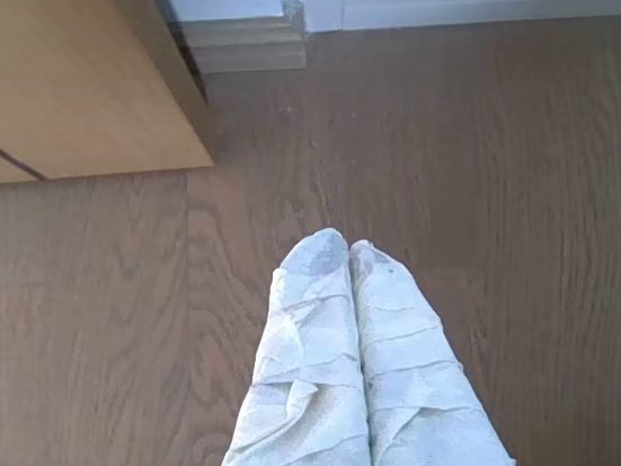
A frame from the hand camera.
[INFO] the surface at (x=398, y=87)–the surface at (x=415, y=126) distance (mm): 40
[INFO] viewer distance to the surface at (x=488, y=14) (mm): 683
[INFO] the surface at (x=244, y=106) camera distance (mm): 686
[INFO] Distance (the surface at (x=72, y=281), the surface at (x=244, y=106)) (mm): 223
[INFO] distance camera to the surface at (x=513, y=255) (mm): 658
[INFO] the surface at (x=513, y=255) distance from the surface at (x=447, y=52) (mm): 195
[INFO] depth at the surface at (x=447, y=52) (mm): 693
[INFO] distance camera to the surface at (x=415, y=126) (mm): 681
